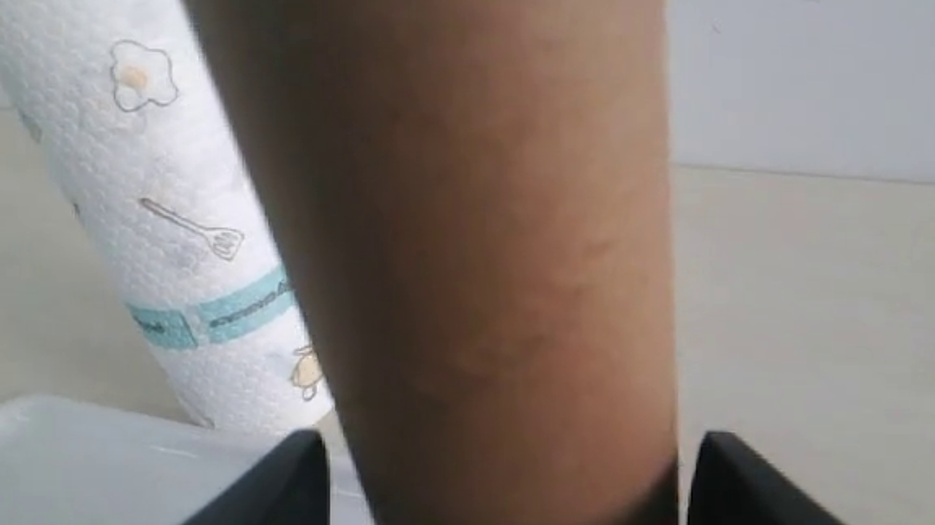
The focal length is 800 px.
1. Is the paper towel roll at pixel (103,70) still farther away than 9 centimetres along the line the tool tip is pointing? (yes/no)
yes
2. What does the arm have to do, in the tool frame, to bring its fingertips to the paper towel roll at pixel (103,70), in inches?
The TCP reaches the paper towel roll at pixel (103,70) after a tool-frame translation of 5.3 inches to the left, 1.6 inches up and 6.9 inches forward.
